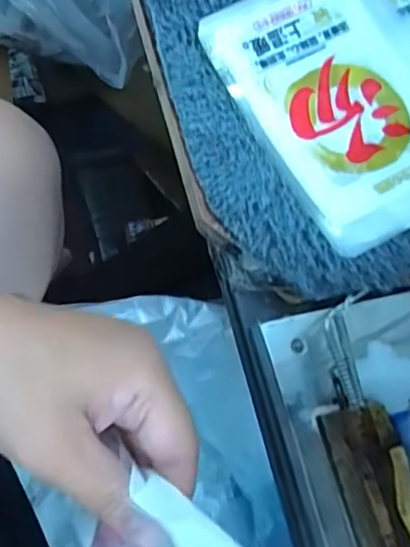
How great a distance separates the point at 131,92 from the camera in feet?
3.486

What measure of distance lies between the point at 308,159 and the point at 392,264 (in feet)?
0.278

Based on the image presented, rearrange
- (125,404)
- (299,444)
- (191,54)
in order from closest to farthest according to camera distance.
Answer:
(125,404) < (299,444) < (191,54)

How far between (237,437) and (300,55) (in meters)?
0.350

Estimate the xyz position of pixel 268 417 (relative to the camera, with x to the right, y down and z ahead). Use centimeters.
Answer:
(3.7, 8.8, 37.4)

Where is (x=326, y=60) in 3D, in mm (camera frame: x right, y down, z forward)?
(82, -148, 414)

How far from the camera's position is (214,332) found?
1.660 ft

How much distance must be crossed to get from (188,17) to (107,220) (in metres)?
0.562

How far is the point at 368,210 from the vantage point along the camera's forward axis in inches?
15.35

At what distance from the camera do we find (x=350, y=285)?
37.3cm

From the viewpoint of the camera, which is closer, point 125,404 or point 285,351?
point 125,404

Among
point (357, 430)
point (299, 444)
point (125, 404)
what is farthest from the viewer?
point (299, 444)

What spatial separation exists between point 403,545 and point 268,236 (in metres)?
0.177

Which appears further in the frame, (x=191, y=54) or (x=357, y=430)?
(x=191, y=54)

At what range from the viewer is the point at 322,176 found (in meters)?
0.395

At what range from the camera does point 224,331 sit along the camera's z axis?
50.9cm

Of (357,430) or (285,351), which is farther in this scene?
(285,351)

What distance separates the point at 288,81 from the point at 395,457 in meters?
0.244

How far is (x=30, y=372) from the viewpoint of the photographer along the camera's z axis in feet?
0.743

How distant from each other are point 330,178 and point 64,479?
0.255m

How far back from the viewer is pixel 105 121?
0.998m

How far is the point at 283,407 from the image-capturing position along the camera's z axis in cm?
36.0

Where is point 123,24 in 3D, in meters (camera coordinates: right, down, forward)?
(-0.089, -0.271, 0.616)
